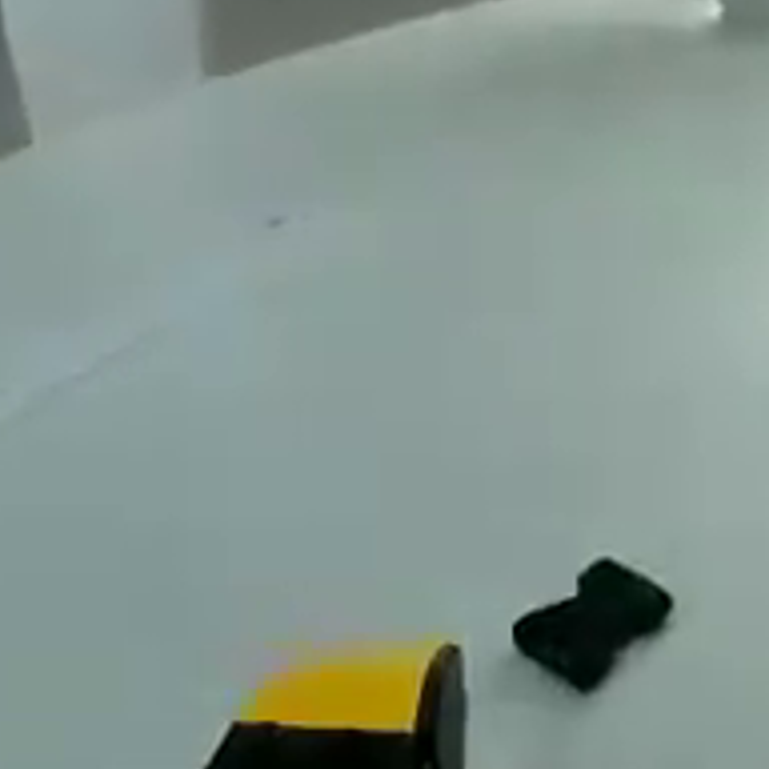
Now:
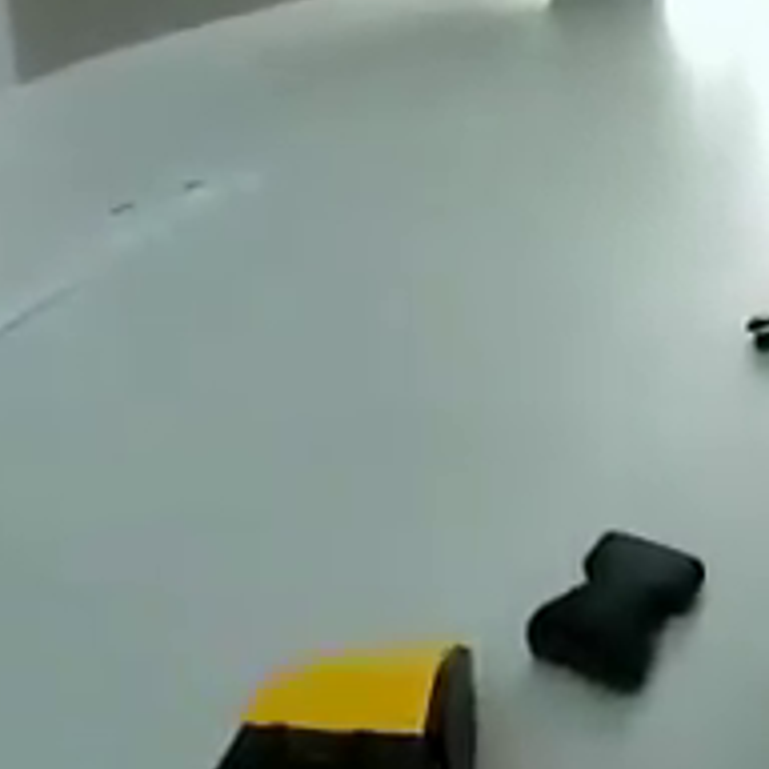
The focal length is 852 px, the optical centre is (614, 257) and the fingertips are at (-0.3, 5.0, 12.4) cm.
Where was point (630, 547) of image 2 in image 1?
[614, 573]
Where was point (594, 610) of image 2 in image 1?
[580, 623]
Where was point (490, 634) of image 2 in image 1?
[488, 636]
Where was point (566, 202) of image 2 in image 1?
[683, 234]
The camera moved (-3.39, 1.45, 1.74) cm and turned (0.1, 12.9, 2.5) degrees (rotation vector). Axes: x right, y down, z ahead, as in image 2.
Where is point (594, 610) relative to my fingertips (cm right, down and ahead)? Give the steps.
Match in image 1: (580, 623)
Lens distortion: large, but it has little effect on this depth
Without the rotation = (580, 623) rotated by (-0.1, -12.9, -2.5) degrees = (400, 642)
Disparity in x = 400 − 594 = -194 px
Pixels from centre = 400 − 614 = -214 px
Depth = (focal length × move right − pixels from centre × move ahead) ÷ disparity = (852 × (-3.39) − (-214) × 1.74) ÷ (-194) = (-2888.28 − (-372.36)) ÷ (-194) = -2515.92 ÷ (-194) = 13.0 cm
Right of the camera ≈ -0.3 cm
Down from the camera ≈ 5.7 cm
From the fingertips = (right, down, depth) − fingertips = (-0.3, 5.7, 13.0) − (-0.3, 5.0, 12.4) = (0.0, 0.7, 0.6) cm
Between the fingers? maybe
